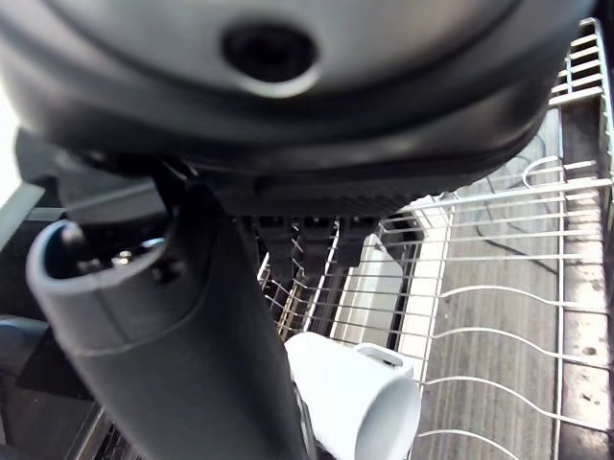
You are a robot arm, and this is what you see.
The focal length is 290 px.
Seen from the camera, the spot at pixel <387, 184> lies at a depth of 6 centimetres.
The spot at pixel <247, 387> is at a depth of 7 centimetres.
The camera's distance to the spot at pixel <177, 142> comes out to 5 centimetres.
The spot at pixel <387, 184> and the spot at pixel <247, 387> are 6 centimetres apart.
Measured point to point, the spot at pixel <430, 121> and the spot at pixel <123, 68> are 5 centimetres apart.
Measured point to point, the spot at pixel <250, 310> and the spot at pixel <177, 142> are 4 centimetres apart.
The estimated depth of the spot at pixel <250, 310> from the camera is 6 centimetres.
